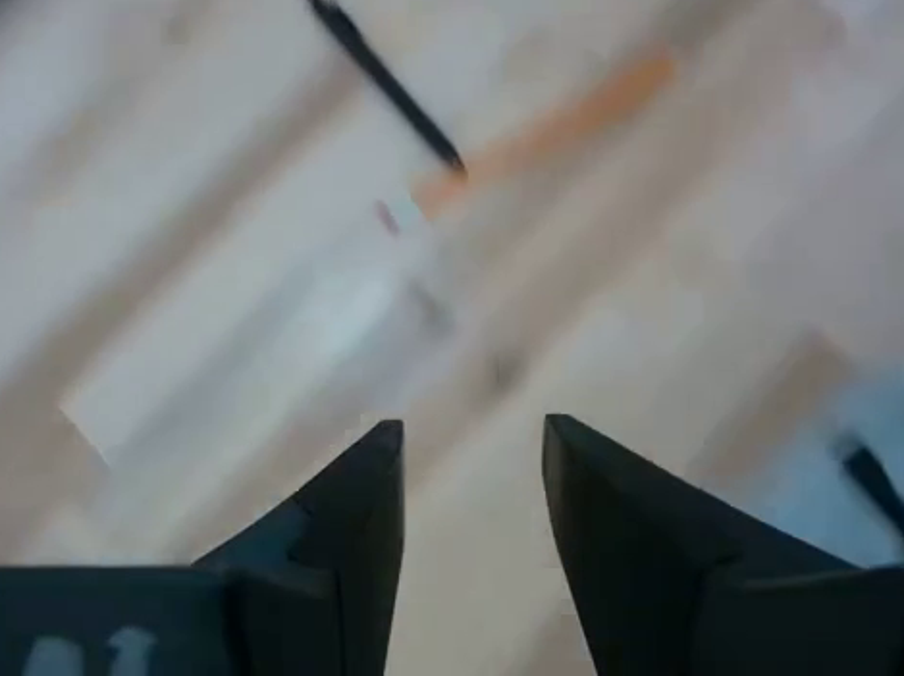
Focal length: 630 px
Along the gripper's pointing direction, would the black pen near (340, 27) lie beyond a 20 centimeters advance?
yes
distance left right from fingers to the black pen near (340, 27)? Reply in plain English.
Laterally, the black pen near (340, 27) lies away from the gripper tips by 53 millimeters to the left.
